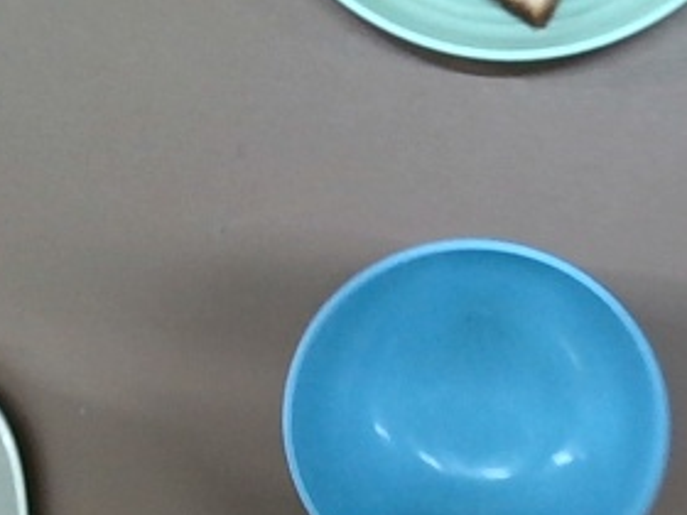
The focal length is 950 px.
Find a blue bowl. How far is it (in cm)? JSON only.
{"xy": [479, 425], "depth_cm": 38.0}
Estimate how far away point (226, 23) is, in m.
0.353
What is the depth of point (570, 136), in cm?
35.8
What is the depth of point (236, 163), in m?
0.367
